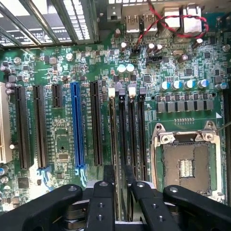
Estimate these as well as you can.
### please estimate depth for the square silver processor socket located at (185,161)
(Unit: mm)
213 millimeters

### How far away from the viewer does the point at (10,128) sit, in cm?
20.3 centimeters

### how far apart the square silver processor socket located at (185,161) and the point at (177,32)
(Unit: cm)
13.7 centimeters

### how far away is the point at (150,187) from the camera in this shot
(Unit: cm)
11.2 centimeters

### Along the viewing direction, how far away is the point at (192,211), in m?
0.092 meters

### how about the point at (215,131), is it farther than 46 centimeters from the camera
No

